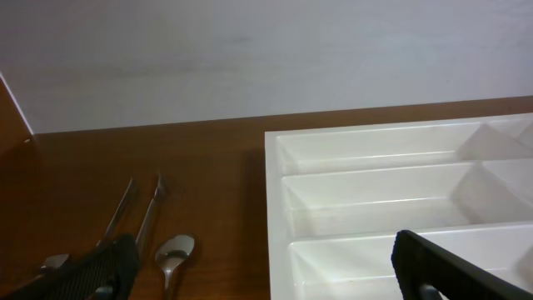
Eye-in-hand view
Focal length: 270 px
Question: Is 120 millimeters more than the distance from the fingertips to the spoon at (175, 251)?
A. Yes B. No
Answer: B

